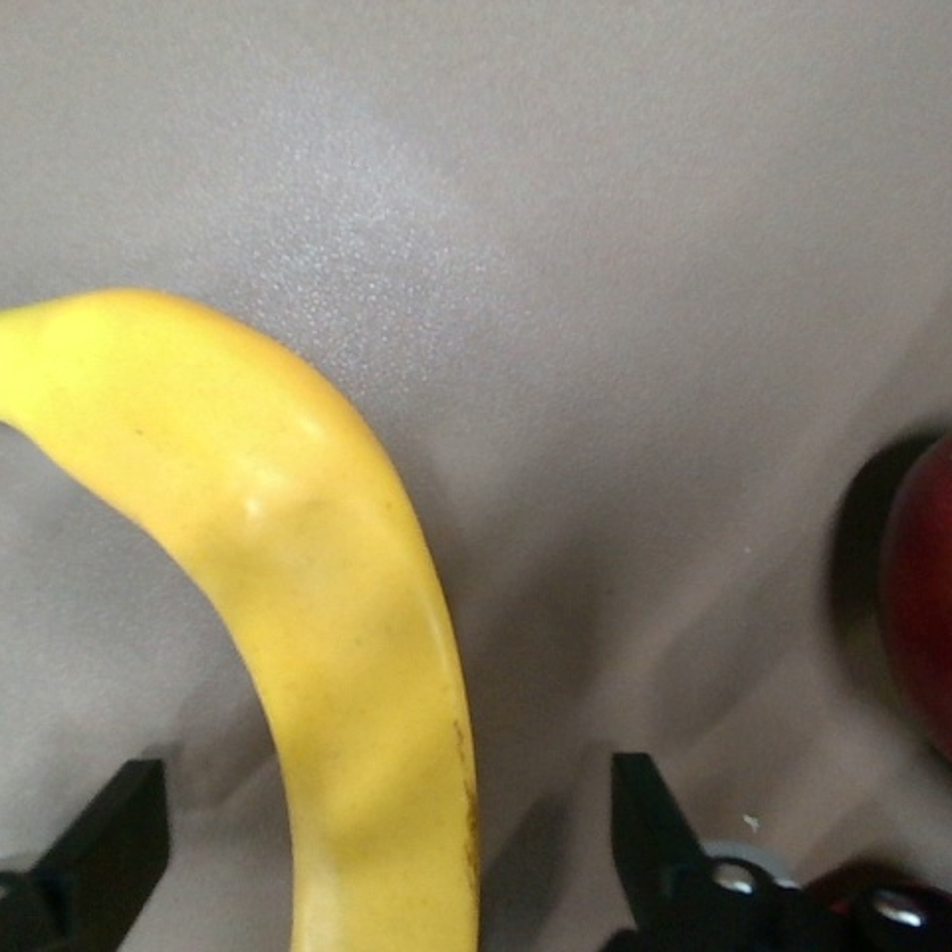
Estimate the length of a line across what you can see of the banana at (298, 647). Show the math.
Actual size ≈ 11.6 cm
Endpoints: (30, 306), (477, 874)
Size in the image = √((477 - 30)² + (874 - 306)²) = 723 px
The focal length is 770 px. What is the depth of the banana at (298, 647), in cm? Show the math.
Distance = focal length · actual size / size in the image = 770 · 11.6 / 723 = 12.4 cm
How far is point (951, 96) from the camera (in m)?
0.151
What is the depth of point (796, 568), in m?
0.156
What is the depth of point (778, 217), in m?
0.150
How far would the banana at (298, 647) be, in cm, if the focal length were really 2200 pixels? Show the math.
Distance = focal length · actual size / size in the image = 2200 · 11.6 / 723 = 35.3 cm
